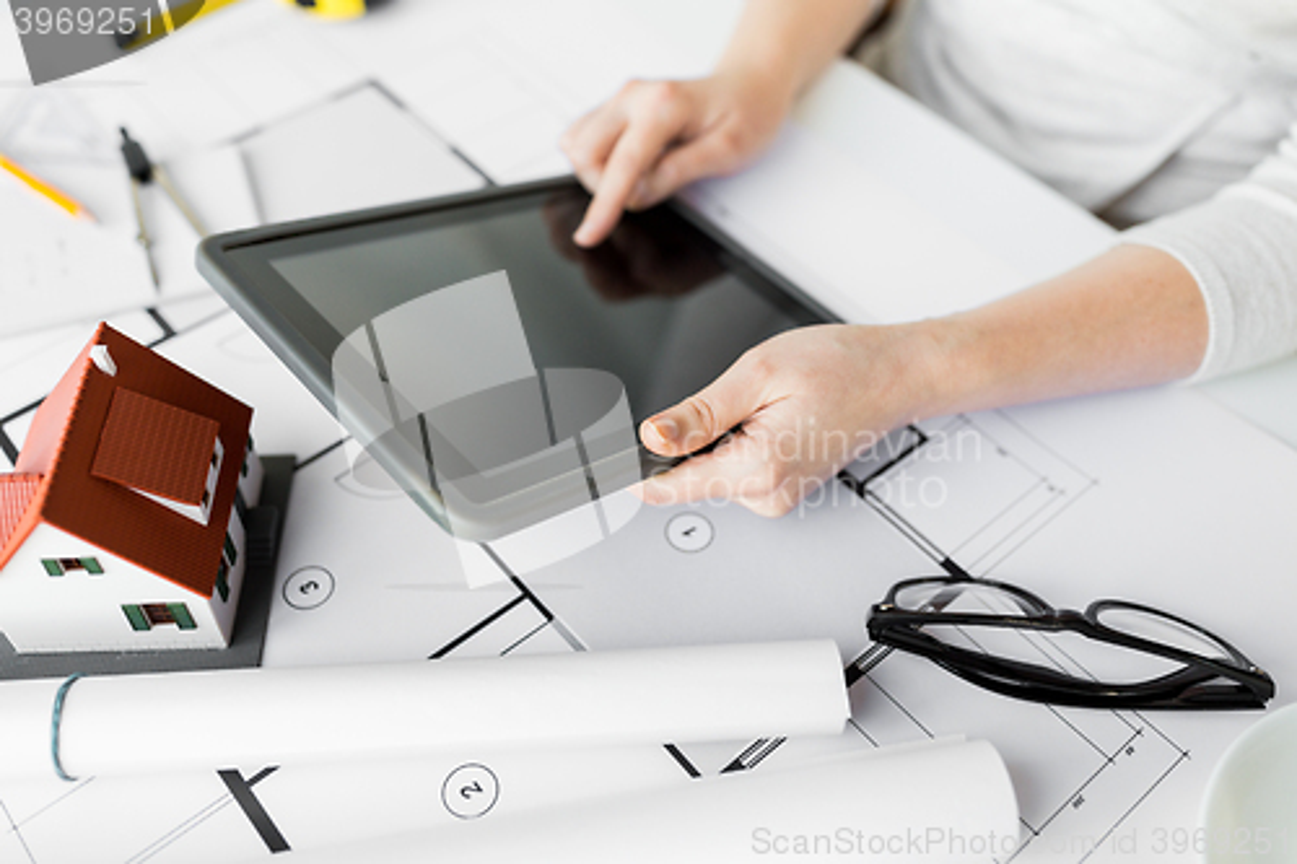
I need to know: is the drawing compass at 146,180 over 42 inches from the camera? no
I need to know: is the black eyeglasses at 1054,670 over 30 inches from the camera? no
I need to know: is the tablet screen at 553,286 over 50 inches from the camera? no
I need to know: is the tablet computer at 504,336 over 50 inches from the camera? no
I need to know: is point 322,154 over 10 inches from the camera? yes
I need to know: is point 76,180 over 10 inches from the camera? yes
